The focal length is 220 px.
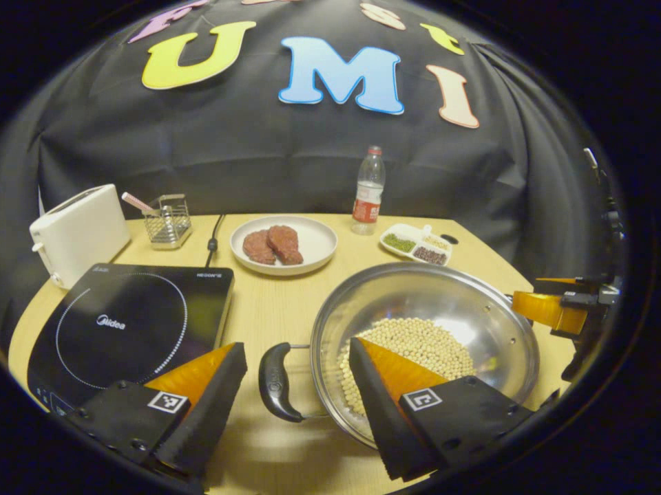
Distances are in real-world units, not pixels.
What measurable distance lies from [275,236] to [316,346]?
0.308m

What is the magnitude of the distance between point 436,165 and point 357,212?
1.231ft

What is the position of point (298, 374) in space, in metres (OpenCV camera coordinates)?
(-0.030, 0.168, 0.215)

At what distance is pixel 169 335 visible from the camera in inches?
6.67

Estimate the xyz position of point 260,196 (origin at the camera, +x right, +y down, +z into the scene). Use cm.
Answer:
(-19.0, -16.2, 57.4)

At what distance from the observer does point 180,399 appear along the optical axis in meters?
0.055

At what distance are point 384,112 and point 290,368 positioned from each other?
2.305 feet

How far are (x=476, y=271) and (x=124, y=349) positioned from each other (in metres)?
0.651

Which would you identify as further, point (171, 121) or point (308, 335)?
point (171, 121)

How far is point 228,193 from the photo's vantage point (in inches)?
21.40

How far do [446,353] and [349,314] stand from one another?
0.489ft

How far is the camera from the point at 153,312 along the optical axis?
0.616 ft

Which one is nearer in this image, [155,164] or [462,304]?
[462,304]

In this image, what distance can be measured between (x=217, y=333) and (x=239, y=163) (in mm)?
492

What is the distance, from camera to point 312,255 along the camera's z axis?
1.418ft

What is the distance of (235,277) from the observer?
350 mm

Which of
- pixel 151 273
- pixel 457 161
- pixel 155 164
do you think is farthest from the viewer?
pixel 457 161

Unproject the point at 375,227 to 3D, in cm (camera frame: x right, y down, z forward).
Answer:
(11.4, -5.5, 54.2)

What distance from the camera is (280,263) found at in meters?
0.401

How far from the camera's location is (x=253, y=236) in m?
0.450

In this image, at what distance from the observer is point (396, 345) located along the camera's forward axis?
23.4 centimetres

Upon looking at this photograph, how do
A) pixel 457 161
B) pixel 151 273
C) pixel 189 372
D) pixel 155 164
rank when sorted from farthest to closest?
pixel 457 161 > pixel 155 164 > pixel 151 273 > pixel 189 372

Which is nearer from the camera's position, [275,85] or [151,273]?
[151,273]
